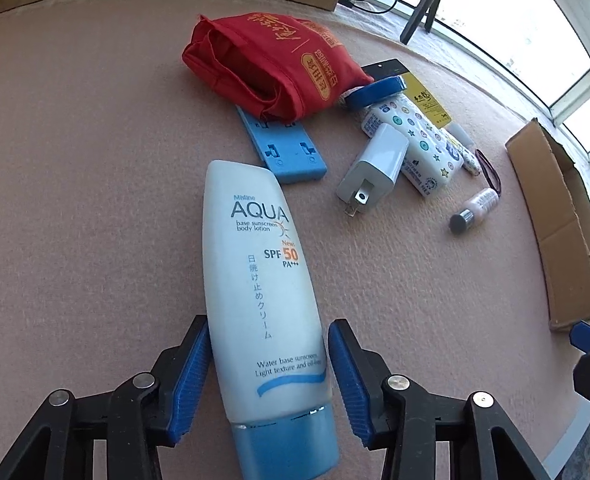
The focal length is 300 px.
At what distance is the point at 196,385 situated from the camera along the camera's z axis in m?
0.085

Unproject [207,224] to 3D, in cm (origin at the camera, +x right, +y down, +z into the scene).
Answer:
(-3.5, -0.6, 11.8)

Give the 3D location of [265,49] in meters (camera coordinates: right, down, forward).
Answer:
(-0.016, -0.115, 0.154)

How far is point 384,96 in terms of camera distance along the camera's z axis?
0.189 meters

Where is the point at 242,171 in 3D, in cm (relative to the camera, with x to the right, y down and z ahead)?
(-2.4, -3.1, 13.2)

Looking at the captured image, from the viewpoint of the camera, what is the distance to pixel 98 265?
11.5 cm

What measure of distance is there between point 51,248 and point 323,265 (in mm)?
139

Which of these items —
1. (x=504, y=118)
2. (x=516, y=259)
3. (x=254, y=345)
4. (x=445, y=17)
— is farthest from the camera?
(x=445, y=17)

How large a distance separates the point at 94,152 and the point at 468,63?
2.201 ft

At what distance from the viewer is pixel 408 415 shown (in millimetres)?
62

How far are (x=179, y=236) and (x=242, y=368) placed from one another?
7.1 centimetres

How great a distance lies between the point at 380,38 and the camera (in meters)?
0.315

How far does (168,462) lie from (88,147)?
0.547 ft

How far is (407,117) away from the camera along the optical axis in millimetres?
194

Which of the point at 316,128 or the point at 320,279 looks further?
the point at 316,128

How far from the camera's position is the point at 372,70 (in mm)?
255

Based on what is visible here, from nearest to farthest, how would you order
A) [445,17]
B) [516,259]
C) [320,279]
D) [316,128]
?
[320,279] < [316,128] < [516,259] < [445,17]

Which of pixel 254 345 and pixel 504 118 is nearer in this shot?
pixel 254 345

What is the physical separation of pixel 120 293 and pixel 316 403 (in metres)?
0.094

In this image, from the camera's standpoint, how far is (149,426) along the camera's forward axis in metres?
0.059

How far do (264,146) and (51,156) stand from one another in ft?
0.418

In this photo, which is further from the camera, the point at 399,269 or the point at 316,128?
the point at 316,128

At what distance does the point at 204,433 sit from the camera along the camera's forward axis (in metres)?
0.103
